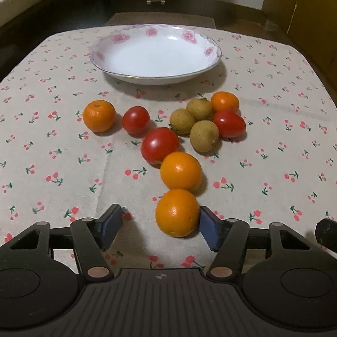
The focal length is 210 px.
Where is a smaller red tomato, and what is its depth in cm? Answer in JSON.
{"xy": [135, 119], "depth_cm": 20.0}
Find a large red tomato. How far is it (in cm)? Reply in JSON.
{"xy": [160, 145], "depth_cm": 18.0}
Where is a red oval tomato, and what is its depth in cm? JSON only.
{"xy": [228, 124], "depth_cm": 20.0}
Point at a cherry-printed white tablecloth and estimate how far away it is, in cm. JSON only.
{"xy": [21, 152], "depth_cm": 19.9}
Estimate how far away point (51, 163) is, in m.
0.194
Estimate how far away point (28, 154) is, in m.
0.199
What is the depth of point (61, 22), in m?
0.515
